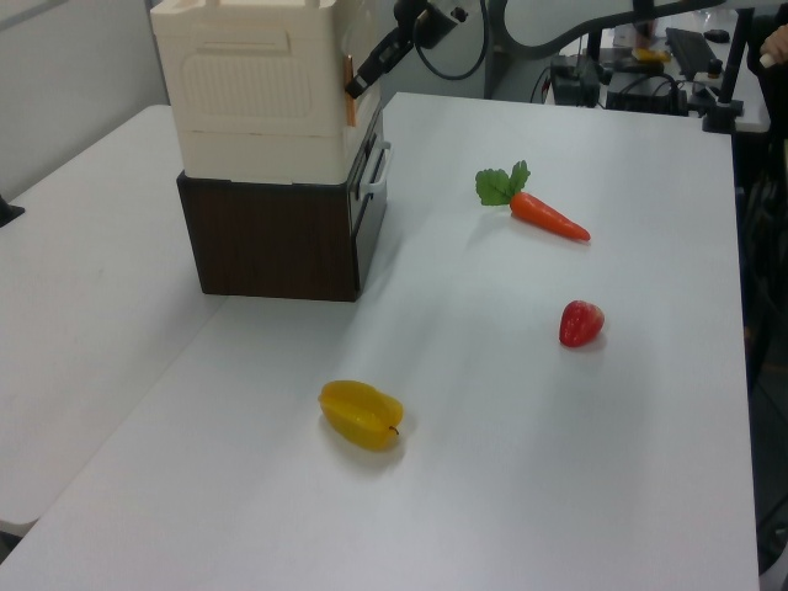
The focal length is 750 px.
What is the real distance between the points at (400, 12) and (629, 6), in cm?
29.3
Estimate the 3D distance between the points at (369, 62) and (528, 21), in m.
0.238
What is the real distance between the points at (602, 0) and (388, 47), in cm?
28.4
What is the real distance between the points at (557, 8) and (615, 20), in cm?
6.4
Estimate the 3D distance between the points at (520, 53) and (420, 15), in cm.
16.0
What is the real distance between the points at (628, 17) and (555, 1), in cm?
8.0
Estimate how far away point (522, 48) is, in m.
0.842
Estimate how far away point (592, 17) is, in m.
0.811
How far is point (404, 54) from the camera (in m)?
0.994
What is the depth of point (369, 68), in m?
0.982
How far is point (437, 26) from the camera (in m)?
0.950
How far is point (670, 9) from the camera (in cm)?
79.7
